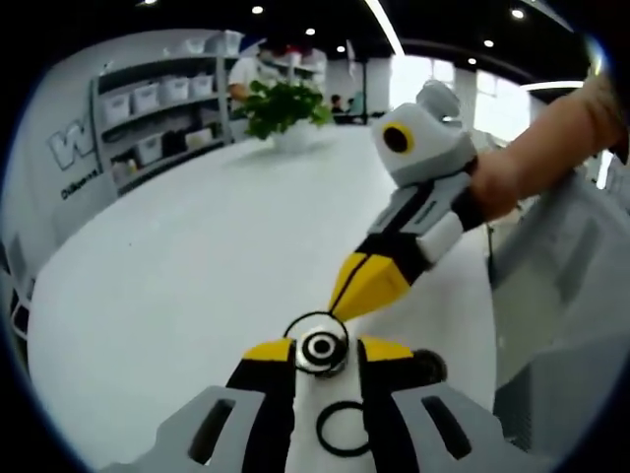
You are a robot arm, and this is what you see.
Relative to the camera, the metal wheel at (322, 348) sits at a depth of 0.14 meters.
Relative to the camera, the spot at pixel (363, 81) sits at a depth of 1.55 meters.
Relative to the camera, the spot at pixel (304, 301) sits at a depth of 0.20 meters.
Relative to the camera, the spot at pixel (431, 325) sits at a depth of 0.17 meters.
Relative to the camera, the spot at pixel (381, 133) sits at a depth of 0.15 meters.
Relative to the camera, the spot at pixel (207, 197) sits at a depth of 0.43 meters.
